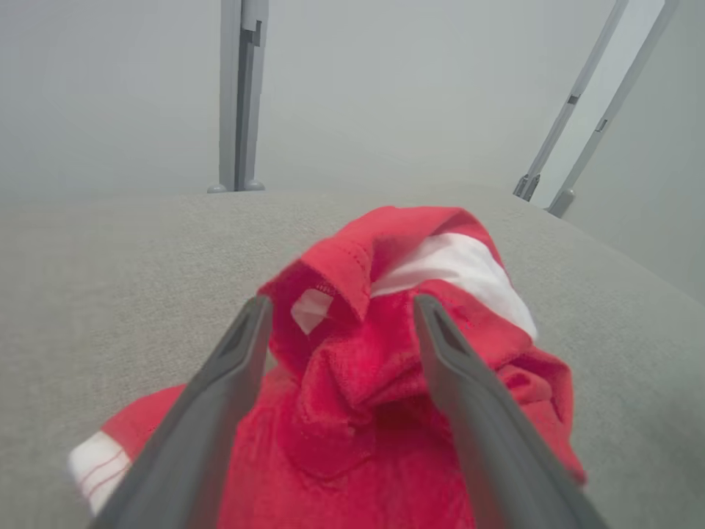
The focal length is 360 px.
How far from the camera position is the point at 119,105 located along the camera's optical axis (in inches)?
19.99

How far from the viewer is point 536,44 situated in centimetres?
90.5

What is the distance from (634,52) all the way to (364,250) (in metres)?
1.23

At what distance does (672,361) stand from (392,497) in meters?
0.33

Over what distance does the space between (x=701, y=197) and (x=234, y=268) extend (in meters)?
1.11

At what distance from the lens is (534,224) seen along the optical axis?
499mm

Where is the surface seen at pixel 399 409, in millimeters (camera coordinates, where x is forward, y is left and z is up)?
(137, -18, -56)

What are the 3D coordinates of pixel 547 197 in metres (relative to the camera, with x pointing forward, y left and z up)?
(1.215, -0.654, 0.225)

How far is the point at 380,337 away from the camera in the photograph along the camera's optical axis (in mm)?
130

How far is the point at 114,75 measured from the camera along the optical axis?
48.6 cm

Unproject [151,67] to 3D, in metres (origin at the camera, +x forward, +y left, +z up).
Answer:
(0.507, 0.284, 0.278)

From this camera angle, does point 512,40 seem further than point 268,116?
Yes

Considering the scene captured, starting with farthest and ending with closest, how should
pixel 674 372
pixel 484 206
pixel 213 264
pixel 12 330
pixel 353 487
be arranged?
pixel 484 206, pixel 674 372, pixel 213 264, pixel 12 330, pixel 353 487

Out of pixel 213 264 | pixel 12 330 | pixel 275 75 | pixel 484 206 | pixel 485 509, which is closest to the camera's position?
pixel 485 509

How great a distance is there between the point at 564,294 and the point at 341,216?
233mm

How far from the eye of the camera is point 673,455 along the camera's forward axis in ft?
0.74

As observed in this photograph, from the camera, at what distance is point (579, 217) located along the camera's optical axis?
1.11m

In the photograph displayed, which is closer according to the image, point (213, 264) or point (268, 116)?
point (213, 264)

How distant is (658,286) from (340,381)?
48.9cm

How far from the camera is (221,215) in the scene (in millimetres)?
331

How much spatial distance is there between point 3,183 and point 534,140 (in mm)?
1275

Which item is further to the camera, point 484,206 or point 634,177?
point 634,177

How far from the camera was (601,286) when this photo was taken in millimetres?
387
